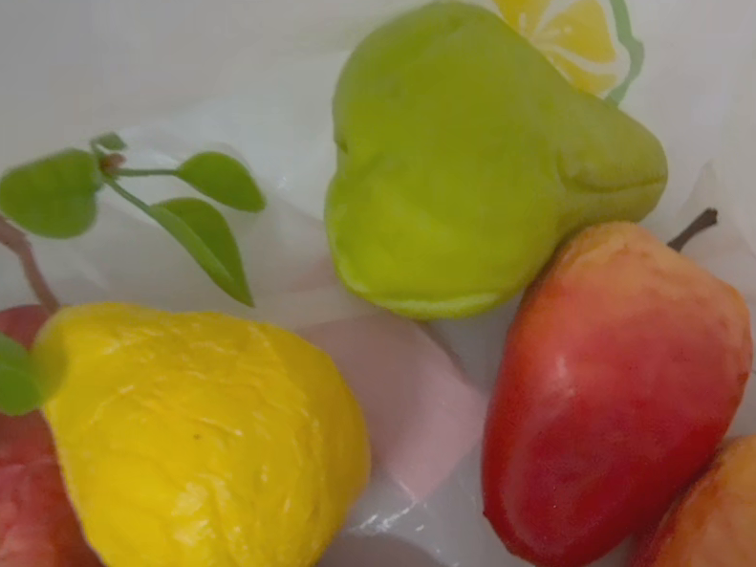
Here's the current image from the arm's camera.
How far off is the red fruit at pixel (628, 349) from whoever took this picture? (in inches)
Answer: About 5.0 inches.
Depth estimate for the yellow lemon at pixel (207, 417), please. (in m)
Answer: About 0.118 meters.
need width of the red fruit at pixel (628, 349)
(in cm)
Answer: About 4.7 centimeters.
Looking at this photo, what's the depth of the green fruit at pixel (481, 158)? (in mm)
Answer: About 127 millimeters.
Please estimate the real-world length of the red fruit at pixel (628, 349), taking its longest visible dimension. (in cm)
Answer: About 6.7 centimeters.
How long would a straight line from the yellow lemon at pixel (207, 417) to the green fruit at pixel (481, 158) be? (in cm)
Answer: About 6.8 centimeters.
